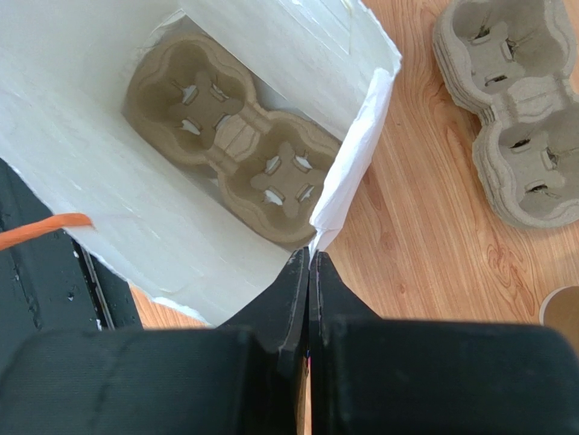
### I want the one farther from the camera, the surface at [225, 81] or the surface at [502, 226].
the surface at [502, 226]

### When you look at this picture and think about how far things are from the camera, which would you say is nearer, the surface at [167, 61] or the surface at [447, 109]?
the surface at [167, 61]

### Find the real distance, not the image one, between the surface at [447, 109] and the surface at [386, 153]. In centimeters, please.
7.6cm

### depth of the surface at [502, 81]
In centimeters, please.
34.2cm

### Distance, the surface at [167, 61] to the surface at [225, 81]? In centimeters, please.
4.6cm

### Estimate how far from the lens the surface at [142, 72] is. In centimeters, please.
31.1cm

